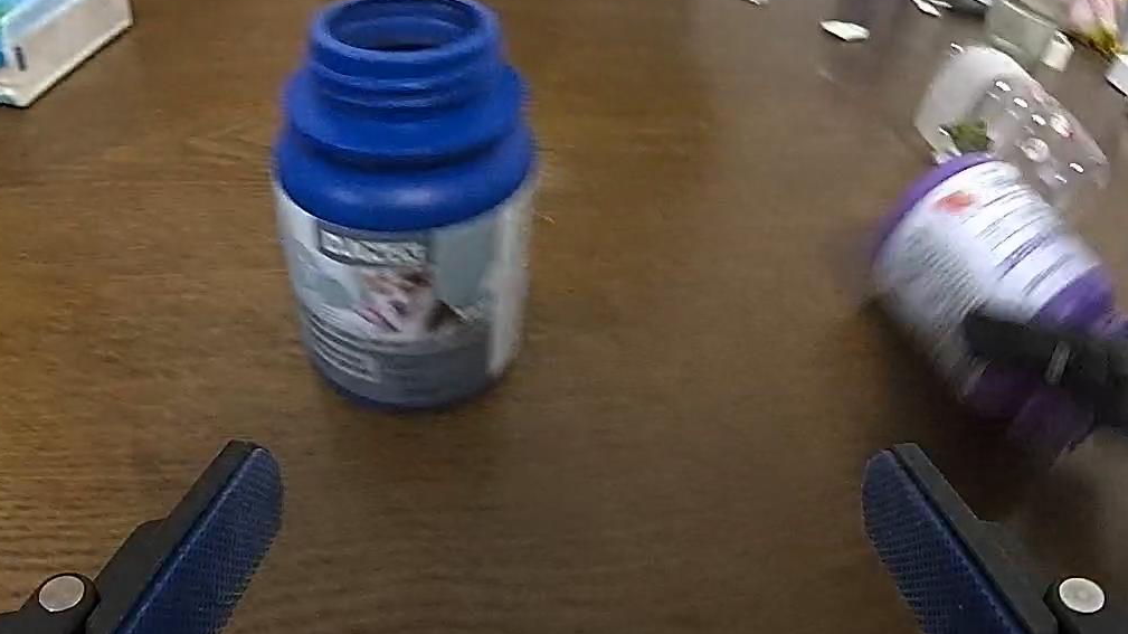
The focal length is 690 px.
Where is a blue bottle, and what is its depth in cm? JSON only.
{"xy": [404, 163], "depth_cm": 13.2}
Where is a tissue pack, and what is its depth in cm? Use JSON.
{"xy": [0, 32], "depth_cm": 23.5}
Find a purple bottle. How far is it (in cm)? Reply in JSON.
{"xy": [968, 239], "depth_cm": 19.9}
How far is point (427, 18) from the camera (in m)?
0.144
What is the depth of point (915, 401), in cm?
20.4
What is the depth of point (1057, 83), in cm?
48.9
